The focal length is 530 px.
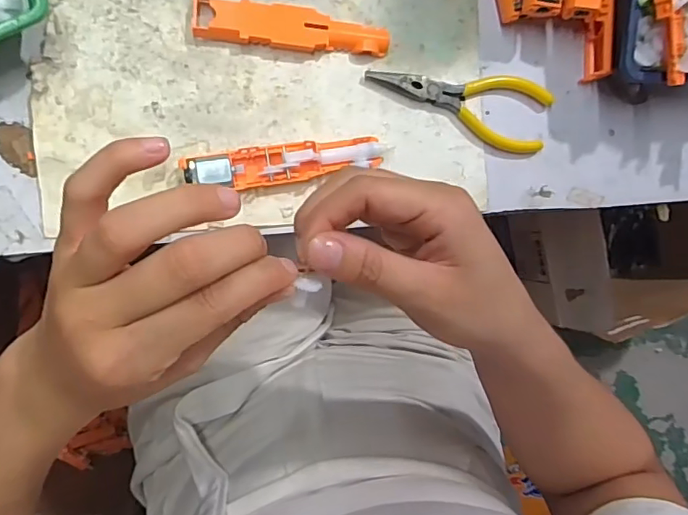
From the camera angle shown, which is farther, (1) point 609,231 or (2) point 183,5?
(1) point 609,231

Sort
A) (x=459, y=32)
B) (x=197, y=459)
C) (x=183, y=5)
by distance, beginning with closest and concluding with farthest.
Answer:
(x=183, y=5) → (x=459, y=32) → (x=197, y=459)

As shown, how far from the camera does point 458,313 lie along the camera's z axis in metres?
0.220

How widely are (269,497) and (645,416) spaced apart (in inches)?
41.67

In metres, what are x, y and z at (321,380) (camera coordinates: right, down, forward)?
(-0.018, 0.095, 0.411)

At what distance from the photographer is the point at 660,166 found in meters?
0.389

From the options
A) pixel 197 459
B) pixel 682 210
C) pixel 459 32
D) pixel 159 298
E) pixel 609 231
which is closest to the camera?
pixel 159 298

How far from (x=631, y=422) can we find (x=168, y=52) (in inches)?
14.66

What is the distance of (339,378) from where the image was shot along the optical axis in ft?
1.363

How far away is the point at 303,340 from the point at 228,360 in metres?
0.069

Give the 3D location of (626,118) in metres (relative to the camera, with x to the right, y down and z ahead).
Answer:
(0.203, -0.101, 0.385)

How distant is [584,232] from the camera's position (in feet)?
2.596

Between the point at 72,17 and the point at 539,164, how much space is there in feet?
1.010

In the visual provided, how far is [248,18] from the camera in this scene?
12.49 inches

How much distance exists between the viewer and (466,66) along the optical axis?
0.358 metres

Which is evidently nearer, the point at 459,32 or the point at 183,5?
the point at 183,5

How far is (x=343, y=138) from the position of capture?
343 millimetres

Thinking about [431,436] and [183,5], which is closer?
[183,5]

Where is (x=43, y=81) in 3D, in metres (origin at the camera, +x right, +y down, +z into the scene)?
(-0.171, -0.100, 0.303)

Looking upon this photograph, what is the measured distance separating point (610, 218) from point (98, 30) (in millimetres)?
1045

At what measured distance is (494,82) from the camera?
0.363 meters

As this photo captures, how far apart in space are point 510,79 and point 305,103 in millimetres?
142

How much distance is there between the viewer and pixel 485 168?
0.363m
